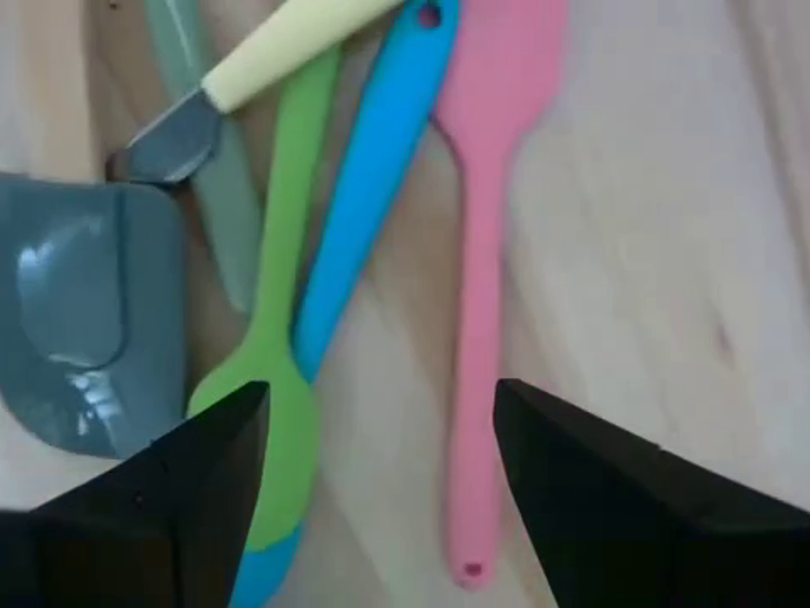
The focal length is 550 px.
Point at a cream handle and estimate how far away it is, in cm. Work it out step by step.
Location: (59, 134)
Edges: (22, 93), (88, 87)
Apparent span = √((88 - 22)² + (93 - 87)²) = 66 px
Actual span ≈ 1.9 cm
Distance from the camera = focal length · actual span / apparent span = 550 · 1.9 / 66 = 15.8 cm
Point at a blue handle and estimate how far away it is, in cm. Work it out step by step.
Location: (412, 59)
Edges: (339, 174), (396, 195)
Apparent span = √((396 - 339)² + (195 - 174)²) = 61 px
Actual span ≈ 1.6 cm
Distance from the camera = focal length · actual span / apparent span = 550 · 1.6 / 61 = 14.4 cm
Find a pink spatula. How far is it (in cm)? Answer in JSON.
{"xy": [503, 76], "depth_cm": 14.8}
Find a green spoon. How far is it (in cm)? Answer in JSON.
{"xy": [262, 360], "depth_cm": 15.6}
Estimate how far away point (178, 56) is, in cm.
14.3
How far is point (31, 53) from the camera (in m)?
0.151
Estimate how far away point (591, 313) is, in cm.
16.5
